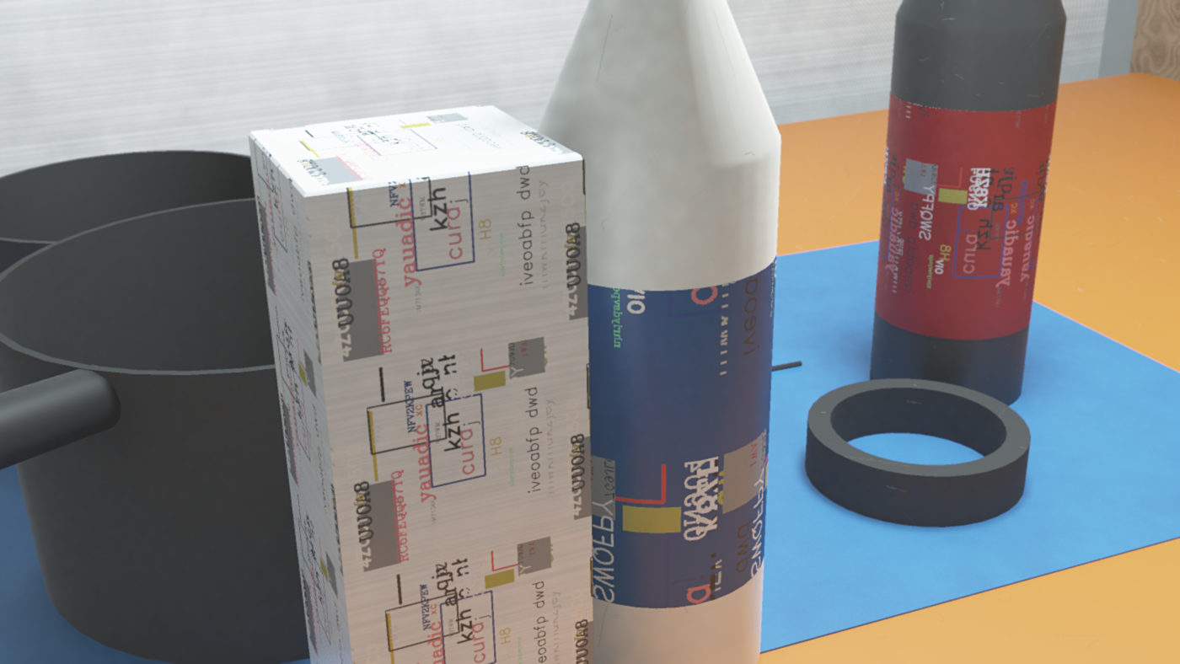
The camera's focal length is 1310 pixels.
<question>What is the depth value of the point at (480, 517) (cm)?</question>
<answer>35.9cm</answer>
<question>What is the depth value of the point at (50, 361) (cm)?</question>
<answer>42.8cm</answer>
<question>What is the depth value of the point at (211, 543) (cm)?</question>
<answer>44.2cm</answer>
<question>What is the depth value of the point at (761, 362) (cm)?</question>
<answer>40.9cm</answer>
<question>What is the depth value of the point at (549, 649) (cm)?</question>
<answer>38.5cm</answer>
